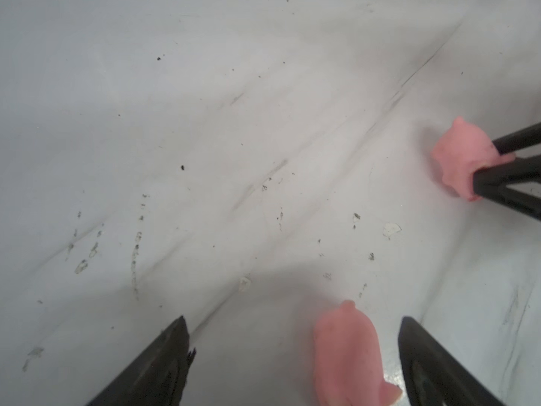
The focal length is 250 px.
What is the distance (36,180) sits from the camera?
136 mm

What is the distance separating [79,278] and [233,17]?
0.184 m

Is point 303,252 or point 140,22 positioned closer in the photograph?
point 303,252

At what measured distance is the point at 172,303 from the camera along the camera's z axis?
127 mm

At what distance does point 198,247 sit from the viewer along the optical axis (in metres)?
0.136

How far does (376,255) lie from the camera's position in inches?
5.73

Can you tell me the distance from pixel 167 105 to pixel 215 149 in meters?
0.040

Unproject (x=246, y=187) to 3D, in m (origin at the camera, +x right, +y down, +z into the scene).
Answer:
(-0.013, -0.009, 0.148)

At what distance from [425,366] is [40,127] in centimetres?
20.1

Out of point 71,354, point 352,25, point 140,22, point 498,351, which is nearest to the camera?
point 71,354

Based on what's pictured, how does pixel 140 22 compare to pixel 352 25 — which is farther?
pixel 352 25

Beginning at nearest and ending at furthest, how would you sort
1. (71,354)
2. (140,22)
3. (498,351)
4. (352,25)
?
(71,354) < (498,351) < (140,22) < (352,25)

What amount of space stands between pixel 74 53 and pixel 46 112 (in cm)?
4.1

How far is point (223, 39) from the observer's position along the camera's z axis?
0.588ft

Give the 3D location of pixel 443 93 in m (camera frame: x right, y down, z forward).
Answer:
(0.146, -0.086, 0.194)

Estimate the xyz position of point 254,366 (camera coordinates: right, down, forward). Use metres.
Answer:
(-0.007, 0.071, 0.123)

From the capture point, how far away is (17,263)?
0.125 metres

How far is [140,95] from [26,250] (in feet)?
0.301

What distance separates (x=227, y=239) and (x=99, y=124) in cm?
9.4

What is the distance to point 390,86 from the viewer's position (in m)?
0.188

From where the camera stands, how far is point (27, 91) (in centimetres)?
15.0

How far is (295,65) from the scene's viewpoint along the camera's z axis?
181 millimetres

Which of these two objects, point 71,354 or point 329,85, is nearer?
point 71,354
